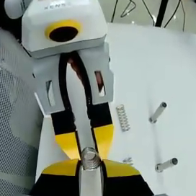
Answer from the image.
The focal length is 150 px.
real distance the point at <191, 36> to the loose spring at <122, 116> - 537 mm
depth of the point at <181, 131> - 294 mm
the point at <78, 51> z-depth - 143 mm
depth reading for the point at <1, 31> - 221 mm
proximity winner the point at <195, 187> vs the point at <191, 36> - The point at <195, 187>
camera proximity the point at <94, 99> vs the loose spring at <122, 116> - The point at <94, 99>
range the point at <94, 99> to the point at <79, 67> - 37 mm
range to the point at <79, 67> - 157 mm
